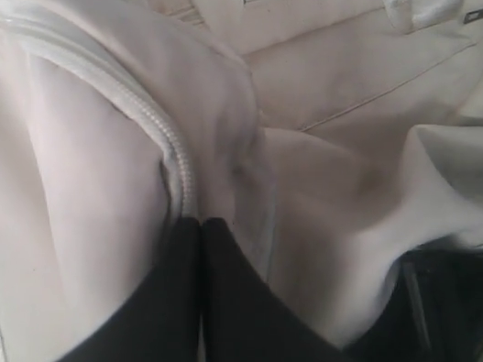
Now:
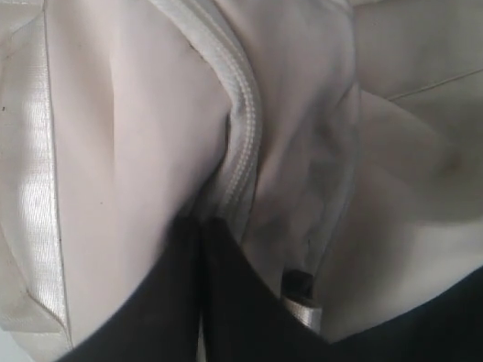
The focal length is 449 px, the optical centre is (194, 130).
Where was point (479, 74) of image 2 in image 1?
[388, 95]
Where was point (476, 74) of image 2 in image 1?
[385, 96]
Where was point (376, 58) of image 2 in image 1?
[291, 91]
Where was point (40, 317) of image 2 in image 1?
out of view
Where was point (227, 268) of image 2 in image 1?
on the gripper
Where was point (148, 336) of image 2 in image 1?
on the gripper
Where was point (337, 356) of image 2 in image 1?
on the gripper
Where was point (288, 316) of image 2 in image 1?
on the gripper
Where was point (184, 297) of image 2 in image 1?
on the gripper
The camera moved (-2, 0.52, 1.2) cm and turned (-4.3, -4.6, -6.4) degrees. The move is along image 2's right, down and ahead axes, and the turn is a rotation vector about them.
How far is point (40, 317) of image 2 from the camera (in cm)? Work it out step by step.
Same point in image 1: out of view, so can't triangulate
Estimated depth ≈ 20.3 cm
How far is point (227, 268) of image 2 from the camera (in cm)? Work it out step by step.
Same point in image 1: it moves with the camera, so can't triangulate
Estimated depth ≈ 8.9 cm
